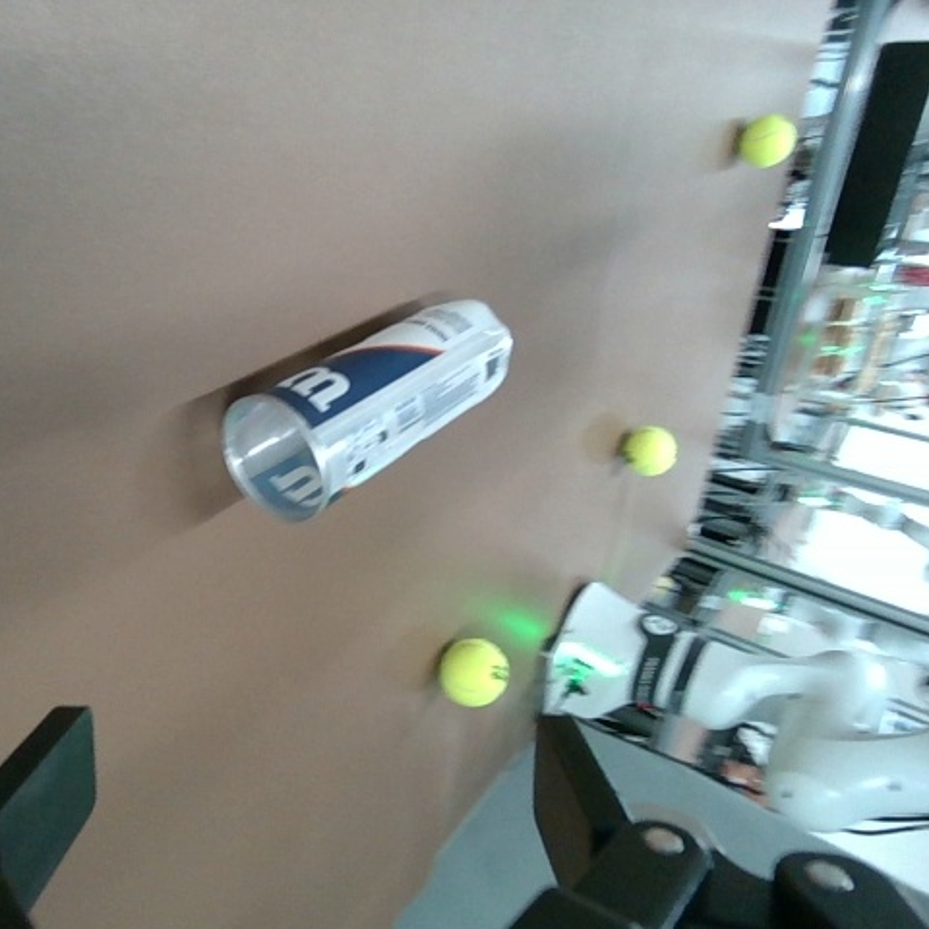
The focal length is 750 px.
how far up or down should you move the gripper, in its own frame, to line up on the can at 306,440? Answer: 59 mm up
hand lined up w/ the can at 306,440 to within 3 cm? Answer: No
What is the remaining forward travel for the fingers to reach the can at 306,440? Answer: 238 mm
